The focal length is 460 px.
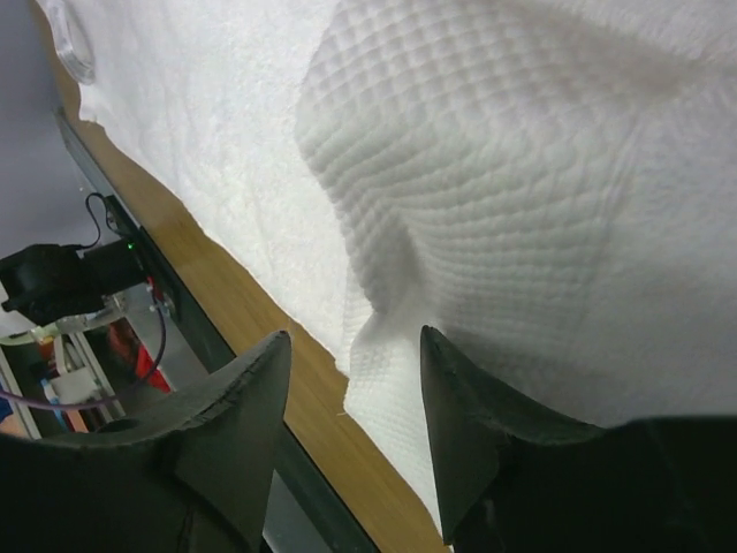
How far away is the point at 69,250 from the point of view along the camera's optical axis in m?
0.531

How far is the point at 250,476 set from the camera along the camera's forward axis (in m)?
0.098

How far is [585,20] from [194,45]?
0.663 ft

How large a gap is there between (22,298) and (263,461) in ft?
1.681

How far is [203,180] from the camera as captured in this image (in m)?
0.291

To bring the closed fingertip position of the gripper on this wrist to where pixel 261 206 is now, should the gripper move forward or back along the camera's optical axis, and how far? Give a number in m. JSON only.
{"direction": "forward", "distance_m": 0.096}

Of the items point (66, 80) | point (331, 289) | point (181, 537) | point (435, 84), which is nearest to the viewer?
point (181, 537)

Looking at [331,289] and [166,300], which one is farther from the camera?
[166,300]

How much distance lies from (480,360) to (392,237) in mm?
47

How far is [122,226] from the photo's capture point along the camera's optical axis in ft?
1.859

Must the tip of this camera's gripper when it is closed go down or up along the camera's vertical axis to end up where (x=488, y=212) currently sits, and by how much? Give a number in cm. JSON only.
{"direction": "up", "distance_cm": 3.4}

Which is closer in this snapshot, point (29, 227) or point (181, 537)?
point (181, 537)

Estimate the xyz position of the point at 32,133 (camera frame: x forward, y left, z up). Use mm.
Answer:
(680, 511, 222)

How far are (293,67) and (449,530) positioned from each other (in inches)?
6.53

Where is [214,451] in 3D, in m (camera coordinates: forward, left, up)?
(0.076, 0.026, -0.029)

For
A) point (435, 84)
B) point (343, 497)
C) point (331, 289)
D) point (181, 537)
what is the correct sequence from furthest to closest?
point (343, 497), point (331, 289), point (435, 84), point (181, 537)

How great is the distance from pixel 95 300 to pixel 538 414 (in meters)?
0.586

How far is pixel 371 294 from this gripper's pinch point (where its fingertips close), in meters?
0.016

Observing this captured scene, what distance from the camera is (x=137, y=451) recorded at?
5.3 cm

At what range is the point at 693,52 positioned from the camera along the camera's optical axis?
88 mm

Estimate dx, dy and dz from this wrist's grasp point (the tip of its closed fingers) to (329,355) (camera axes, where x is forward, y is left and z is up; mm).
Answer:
(137, 21, -28)

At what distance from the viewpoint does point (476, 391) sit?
0.091 meters

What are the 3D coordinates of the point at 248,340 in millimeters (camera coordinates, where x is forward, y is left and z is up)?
(411, 111, -54)

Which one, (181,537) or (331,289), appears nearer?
(181,537)

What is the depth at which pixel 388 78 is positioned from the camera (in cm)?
9.9

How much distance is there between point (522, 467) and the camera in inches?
1.94

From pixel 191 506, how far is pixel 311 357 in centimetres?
24.6
